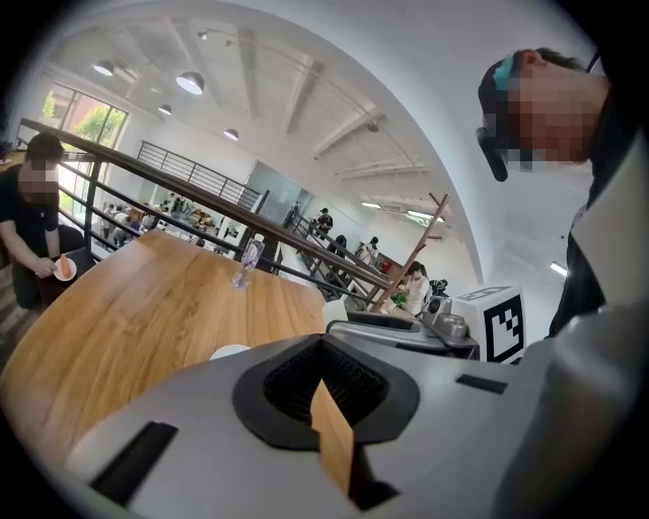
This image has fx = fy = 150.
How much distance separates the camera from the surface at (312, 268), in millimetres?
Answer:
About 3104 millimetres.
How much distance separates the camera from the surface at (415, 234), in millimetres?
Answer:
About 4538 millimetres.
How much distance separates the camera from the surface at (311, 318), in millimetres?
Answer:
About 672 millimetres.
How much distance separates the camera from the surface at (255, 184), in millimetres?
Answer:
About 5045 millimetres.
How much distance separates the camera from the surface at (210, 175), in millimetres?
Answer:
About 4252 millimetres.
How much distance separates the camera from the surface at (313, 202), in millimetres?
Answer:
About 5757 millimetres.
